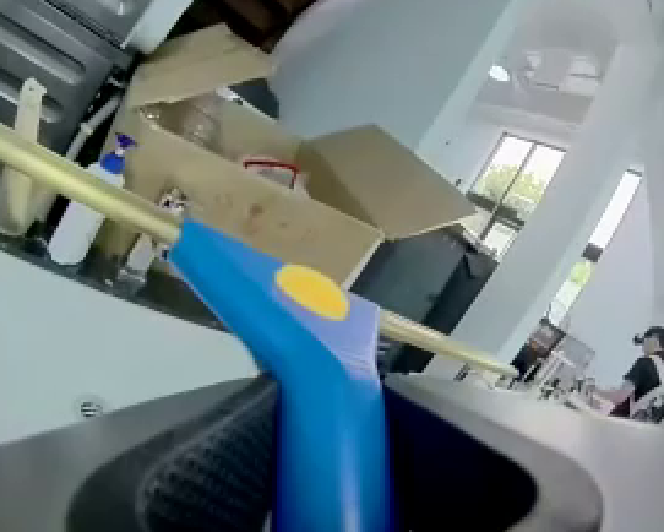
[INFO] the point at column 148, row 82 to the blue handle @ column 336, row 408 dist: 715 mm
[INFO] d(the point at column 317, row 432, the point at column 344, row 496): 19 mm
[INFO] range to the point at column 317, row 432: 104 mm
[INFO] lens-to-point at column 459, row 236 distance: 1478 mm
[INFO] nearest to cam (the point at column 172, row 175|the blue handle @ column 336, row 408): the blue handle @ column 336, row 408
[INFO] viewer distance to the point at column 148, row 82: 596 mm
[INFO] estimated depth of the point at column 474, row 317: 1651 mm
